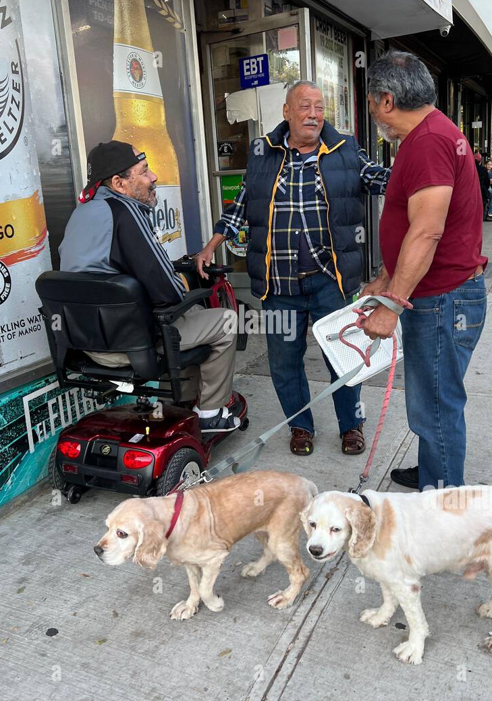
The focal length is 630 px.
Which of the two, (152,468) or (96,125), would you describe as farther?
(96,125)

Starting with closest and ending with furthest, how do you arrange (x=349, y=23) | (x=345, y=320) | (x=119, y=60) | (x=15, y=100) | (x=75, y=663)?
(x=75, y=663), (x=345, y=320), (x=15, y=100), (x=119, y=60), (x=349, y=23)

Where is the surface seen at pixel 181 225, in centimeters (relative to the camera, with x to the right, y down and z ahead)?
(-53, -103, 518)

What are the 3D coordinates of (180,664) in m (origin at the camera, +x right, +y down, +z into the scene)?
(-0.25, 1.18, 2.35)

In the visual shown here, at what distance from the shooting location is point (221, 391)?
11.9ft

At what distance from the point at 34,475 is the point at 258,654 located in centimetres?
195

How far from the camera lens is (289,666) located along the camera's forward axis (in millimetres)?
2314

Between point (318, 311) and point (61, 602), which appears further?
point (318, 311)

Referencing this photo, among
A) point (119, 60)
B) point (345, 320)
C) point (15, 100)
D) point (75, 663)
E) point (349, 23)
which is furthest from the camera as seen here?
point (349, 23)

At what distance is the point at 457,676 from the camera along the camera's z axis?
2.19 m

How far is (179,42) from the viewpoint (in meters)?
5.08

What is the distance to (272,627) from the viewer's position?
2.53 meters

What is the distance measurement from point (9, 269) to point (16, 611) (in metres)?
1.88

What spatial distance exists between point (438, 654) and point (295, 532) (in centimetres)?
69

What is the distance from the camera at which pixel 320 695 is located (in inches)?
85.5

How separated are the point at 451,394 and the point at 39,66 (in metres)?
3.08

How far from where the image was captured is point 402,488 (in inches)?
138

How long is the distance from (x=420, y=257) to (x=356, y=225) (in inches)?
53.8

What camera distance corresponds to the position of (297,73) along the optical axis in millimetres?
6148

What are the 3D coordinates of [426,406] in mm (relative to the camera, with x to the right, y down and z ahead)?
(830, 255, 2859)

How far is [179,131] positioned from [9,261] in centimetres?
211

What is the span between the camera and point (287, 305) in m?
3.92
